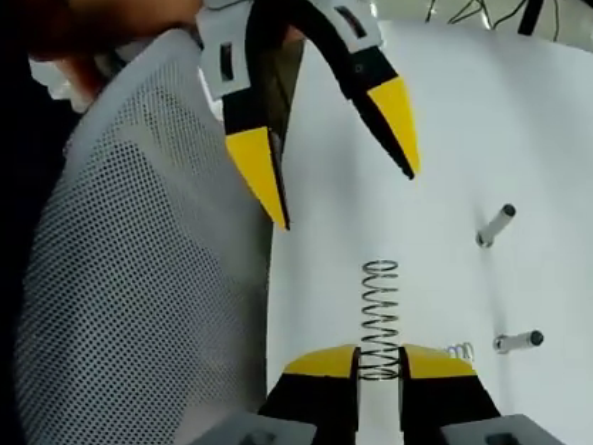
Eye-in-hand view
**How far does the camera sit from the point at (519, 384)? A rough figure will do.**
~17 cm

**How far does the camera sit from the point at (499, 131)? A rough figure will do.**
~28 cm

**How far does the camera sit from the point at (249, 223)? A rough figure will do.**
~30 cm

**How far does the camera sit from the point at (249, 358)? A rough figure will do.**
~24 cm

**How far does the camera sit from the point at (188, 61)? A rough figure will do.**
~22 cm

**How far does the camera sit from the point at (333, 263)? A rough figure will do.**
~25 cm

